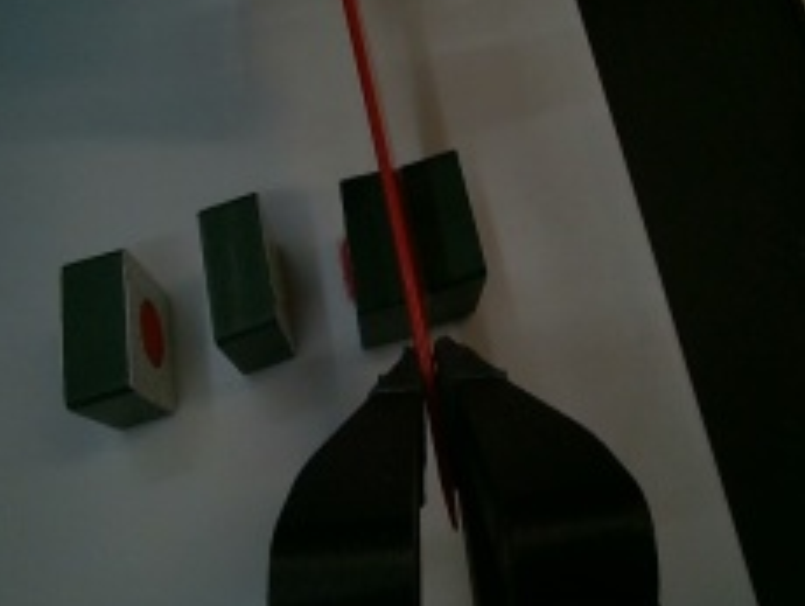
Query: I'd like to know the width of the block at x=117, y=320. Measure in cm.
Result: 3 cm
